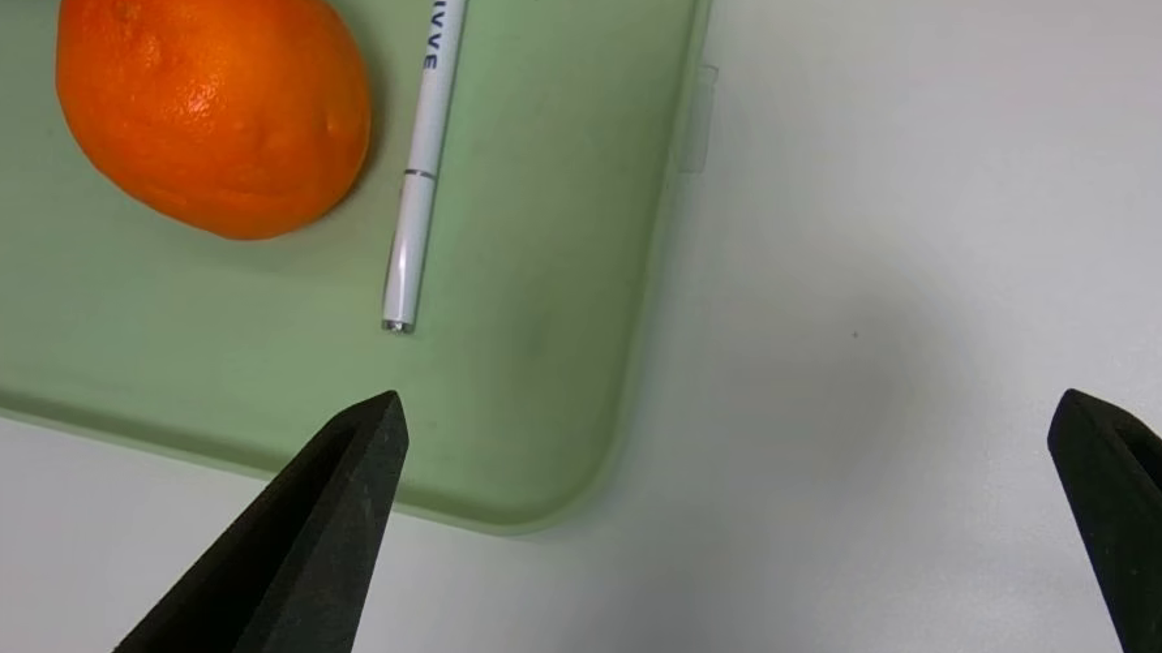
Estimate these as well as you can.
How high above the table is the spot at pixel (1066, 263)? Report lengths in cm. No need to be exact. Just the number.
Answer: 0
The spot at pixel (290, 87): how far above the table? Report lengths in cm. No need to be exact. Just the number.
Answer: 6
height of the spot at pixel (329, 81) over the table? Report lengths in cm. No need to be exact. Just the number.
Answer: 4
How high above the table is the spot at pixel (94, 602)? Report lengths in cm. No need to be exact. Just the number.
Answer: 0
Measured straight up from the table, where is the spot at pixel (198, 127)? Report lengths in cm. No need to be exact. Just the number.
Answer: 7
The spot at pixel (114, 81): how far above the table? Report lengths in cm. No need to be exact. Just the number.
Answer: 8
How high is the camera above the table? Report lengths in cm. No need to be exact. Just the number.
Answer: 24
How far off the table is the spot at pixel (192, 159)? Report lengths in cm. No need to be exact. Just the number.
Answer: 6
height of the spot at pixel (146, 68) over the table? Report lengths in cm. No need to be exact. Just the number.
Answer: 8
